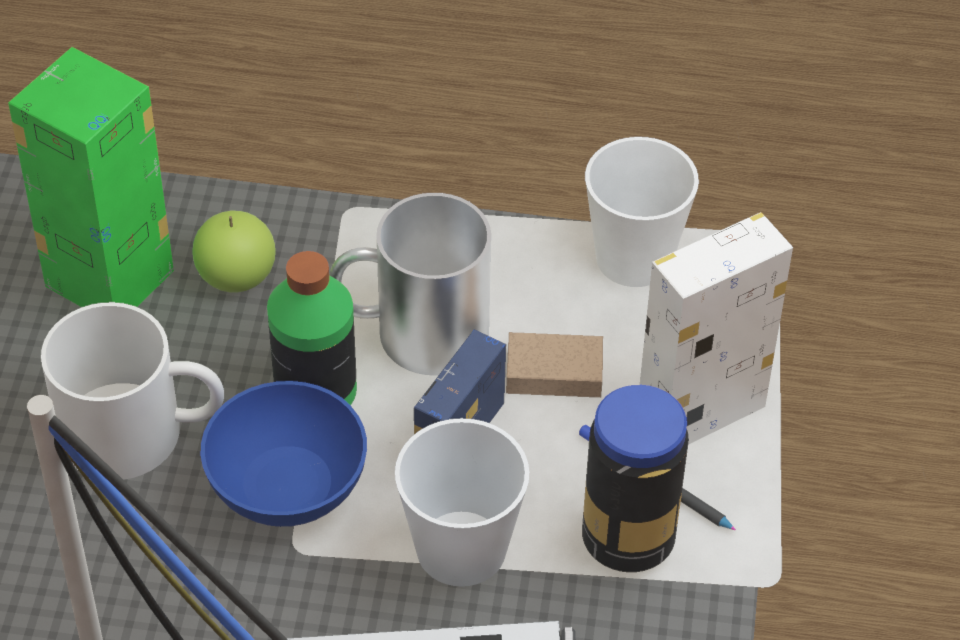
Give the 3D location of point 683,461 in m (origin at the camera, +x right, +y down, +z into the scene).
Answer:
(0.137, 0.095, 1.578)

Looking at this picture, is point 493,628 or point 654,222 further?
point 654,222

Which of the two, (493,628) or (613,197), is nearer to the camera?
(493,628)

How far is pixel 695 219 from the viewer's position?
2805 mm

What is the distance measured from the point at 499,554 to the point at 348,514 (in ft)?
0.406

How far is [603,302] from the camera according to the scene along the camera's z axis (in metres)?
1.815

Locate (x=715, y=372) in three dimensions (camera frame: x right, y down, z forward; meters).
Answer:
(0.168, 0.037, 1.675)

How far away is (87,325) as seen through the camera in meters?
1.695

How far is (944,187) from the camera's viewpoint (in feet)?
9.327

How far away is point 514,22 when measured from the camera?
3018 millimetres

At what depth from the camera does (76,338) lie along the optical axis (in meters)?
1.698

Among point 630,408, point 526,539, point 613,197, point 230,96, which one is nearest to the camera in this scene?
point 630,408

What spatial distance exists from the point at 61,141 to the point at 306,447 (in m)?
0.283

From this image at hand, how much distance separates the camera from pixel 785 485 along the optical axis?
8.393 feet

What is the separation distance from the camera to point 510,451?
5.312 feet

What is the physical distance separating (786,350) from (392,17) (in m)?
0.715

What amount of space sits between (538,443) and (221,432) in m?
0.232
